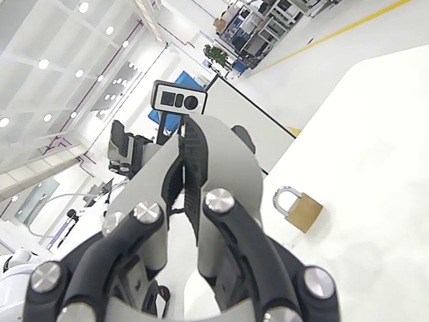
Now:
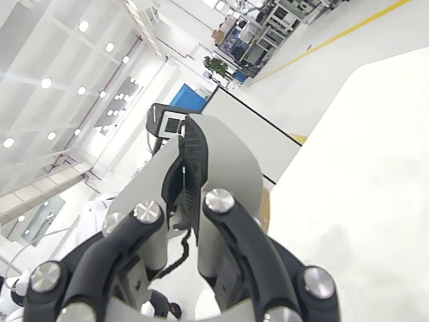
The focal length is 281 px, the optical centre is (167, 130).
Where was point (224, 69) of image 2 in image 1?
[224, 58]
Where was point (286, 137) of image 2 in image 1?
[281, 129]
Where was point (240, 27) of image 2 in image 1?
[242, 17]
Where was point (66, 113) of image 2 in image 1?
[62, 95]
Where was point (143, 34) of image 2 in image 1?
[144, 18]
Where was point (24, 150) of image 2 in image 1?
[19, 131]
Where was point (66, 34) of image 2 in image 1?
[65, 14]
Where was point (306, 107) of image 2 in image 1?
[303, 100]
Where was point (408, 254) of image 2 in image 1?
[392, 240]
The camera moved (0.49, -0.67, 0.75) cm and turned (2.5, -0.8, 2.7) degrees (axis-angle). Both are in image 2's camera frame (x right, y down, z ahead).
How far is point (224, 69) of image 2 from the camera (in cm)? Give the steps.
In image 1: (224, 58)
Lens distortion: small
With the camera's turn undone = (224, 58) rotated by (-2.5, 0.8, -2.7) degrees = (224, 68)
Shift in y = 68 - 69 = -1 px, too small to triangulate
Depth: about 624.7 cm
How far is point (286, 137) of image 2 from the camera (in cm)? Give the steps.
In image 1: (281, 129)
Lens distortion: small
With the camera's turn undone = (281, 129) rotated by (-2.5, 0.8, -2.7) degrees = (286, 136)
Shift in y = 136 - 137 = -1 px, too small to triangulate
Depth: about 234.6 cm
